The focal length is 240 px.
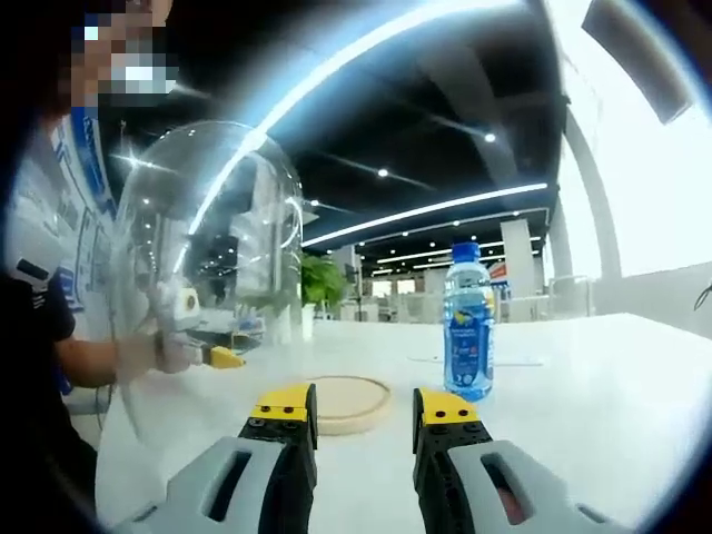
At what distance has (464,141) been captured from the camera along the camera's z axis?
2436mm

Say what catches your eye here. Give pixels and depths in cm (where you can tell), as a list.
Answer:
- dome [211, 245]
- bottle [468, 325]: 26.0 cm
- white table [601, 378]
- person [45, 334]

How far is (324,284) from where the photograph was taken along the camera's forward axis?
2.476ft

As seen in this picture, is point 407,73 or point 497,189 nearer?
point 407,73

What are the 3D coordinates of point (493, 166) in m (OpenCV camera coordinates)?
(1.883, -1.537, 2.783)

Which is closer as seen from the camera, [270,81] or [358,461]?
[358,461]

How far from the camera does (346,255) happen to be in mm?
5119

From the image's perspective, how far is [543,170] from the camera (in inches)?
102.62

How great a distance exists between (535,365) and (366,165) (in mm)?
3180

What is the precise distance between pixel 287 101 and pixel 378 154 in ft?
4.629

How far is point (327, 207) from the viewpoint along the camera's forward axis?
13.301 feet

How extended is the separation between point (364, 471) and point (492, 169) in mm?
3712

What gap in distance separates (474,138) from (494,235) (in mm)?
3078

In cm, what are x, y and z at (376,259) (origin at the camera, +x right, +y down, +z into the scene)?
(28.5, -27.2, 518.3)

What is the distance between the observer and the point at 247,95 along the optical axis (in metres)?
1.649

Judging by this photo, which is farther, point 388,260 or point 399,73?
point 388,260

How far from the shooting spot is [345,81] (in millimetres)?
1706

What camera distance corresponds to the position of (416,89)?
1778 mm
